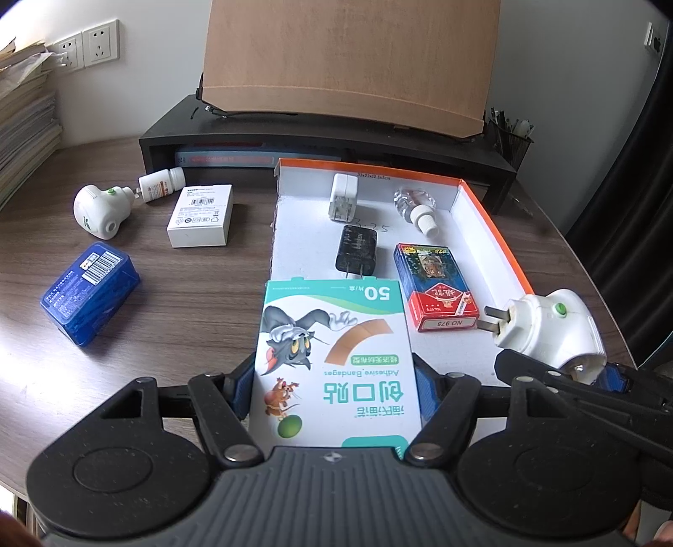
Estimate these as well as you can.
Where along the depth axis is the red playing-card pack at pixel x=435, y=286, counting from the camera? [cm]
approximately 26.9 cm

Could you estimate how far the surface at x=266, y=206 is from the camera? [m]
approximately 0.348 m

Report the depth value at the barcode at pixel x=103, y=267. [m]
approximately 0.217 m

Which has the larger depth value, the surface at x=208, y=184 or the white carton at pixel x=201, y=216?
the surface at x=208, y=184

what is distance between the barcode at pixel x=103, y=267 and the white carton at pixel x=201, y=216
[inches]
approximately 4.3 in

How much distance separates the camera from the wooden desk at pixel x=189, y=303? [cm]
approximately 24.8 cm

